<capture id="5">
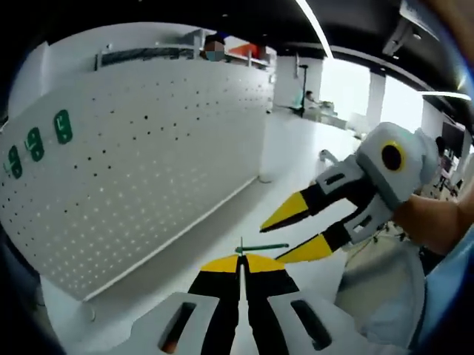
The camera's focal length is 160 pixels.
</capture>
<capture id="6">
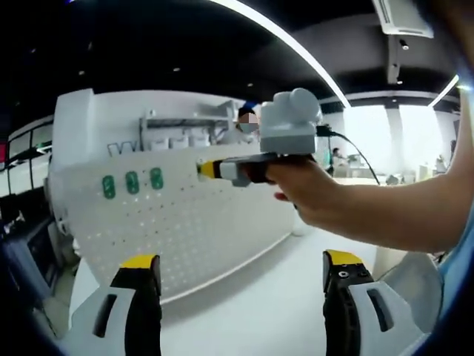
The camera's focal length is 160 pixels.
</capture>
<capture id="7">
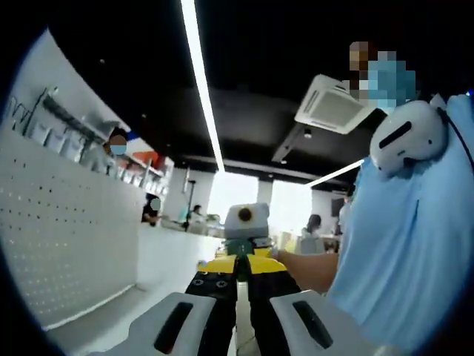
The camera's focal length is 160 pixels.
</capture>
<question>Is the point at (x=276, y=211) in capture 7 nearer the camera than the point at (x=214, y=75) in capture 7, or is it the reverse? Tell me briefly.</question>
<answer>The point at (x=214, y=75) in capture 7 is the nearer one.</answer>
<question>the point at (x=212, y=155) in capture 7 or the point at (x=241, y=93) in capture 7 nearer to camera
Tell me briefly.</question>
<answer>It's the point at (x=241, y=93) in capture 7.</answer>
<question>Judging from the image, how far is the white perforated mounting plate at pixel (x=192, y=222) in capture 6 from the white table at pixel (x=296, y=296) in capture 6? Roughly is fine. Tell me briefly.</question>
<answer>I'd say 32 cm.</answer>
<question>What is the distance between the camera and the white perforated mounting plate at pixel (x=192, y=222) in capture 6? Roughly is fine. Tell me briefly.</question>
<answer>Looks like 34 cm.</answer>
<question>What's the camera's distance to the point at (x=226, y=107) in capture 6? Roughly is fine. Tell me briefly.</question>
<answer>That's 281 cm.</answer>
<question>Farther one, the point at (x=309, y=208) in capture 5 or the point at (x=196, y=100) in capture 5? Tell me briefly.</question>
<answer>The point at (x=196, y=100) in capture 5 is further.</answer>
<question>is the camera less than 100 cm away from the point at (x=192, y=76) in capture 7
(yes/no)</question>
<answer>No</answer>
